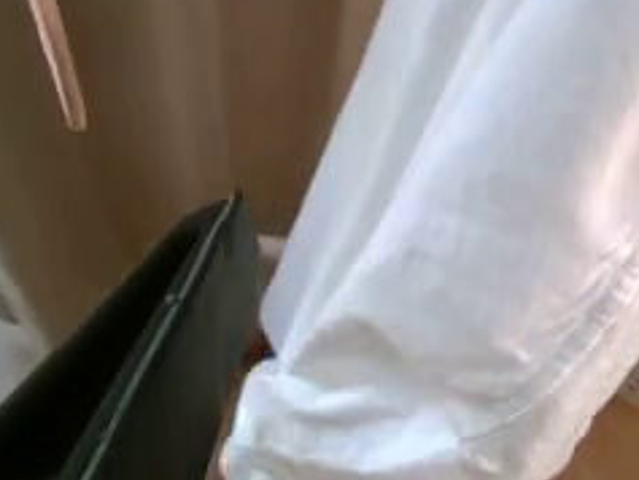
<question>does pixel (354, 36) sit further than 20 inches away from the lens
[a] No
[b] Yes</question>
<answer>b</answer>
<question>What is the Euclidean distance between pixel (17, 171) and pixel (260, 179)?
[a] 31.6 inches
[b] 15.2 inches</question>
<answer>b</answer>
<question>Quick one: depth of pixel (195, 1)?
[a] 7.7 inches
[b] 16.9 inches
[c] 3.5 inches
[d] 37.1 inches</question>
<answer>d</answer>
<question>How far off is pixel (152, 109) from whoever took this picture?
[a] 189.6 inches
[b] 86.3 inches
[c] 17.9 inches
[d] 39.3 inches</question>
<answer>d</answer>
